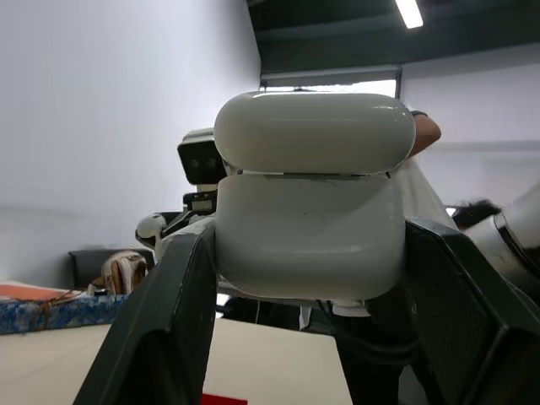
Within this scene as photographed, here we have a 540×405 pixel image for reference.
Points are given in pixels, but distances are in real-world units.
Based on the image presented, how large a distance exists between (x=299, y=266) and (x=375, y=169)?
32 mm

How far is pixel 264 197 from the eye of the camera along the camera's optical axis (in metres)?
0.092

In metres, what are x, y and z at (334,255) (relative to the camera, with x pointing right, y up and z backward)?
(0.017, -0.013, -0.086)

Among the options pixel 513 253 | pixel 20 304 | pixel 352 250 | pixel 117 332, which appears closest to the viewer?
pixel 117 332

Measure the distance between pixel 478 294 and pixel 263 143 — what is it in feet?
0.184

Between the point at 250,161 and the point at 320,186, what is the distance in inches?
0.79

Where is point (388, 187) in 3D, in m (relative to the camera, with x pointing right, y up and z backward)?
(0.033, 0.004, -0.089)

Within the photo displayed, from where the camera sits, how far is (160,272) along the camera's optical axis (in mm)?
69

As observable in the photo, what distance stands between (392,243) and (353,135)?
30 millimetres

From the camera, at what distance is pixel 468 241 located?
7.4 centimetres

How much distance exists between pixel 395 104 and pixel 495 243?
266 millimetres

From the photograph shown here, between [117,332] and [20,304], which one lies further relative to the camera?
[20,304]

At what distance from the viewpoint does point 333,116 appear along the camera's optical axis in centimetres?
8.0

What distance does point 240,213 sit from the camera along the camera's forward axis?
0.302ft

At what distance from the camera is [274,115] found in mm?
81

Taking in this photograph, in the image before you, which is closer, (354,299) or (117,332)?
(117,332)

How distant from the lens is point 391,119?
0.260 feet

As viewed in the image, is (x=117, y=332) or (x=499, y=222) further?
(x=499, y=222)

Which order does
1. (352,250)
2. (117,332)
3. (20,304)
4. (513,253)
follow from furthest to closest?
1. (20,304)
2. (513,253)
3. (352,250)
4. (117,332)

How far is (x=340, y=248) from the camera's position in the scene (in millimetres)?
86

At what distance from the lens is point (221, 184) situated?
9.8 cm

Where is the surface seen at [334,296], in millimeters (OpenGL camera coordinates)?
(18, -25, -89)
